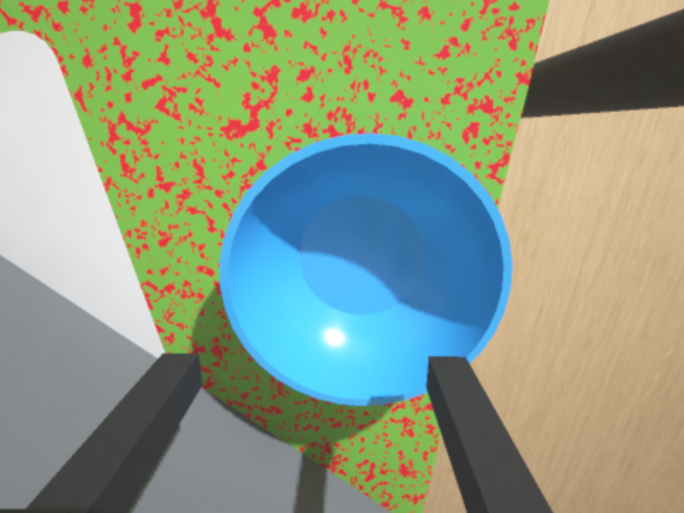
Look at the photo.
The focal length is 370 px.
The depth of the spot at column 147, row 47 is 139 mm.
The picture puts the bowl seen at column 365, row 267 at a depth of 161 mm.
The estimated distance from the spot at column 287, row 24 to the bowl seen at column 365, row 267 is 97 mm.
